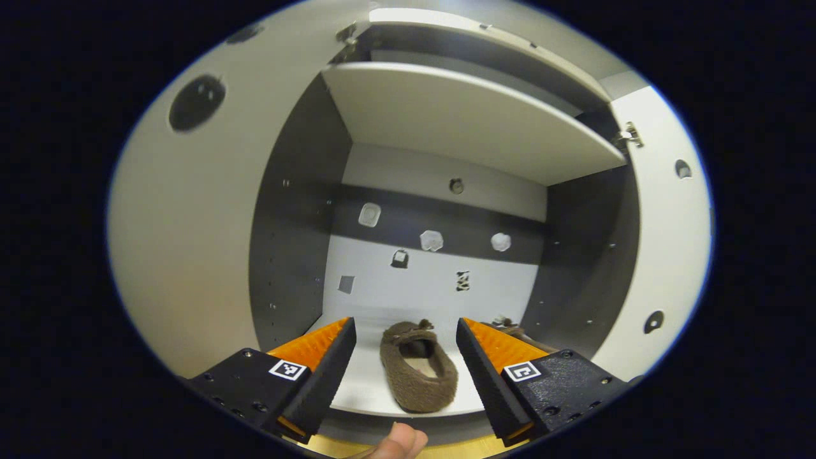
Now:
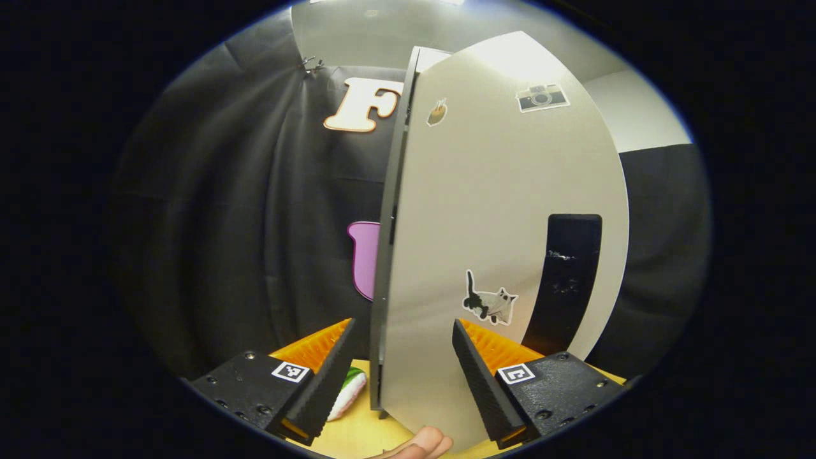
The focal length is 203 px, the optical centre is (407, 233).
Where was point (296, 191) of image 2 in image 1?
hidden
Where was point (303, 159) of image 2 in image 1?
hidden
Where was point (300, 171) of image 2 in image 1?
hidden
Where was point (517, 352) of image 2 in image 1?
on the gripper
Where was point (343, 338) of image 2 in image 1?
on the gripper
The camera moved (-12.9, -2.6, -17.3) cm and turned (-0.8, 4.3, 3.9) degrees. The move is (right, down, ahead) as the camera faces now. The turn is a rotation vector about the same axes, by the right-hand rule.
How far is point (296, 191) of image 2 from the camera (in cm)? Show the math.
In image 1: hidden, so can't triangulate
Depth by eye ≈ 56.7 cm
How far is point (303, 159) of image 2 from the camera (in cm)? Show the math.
In image 1: hidden, so can't triangulate
Depth by eye ≈ 56.5 cm
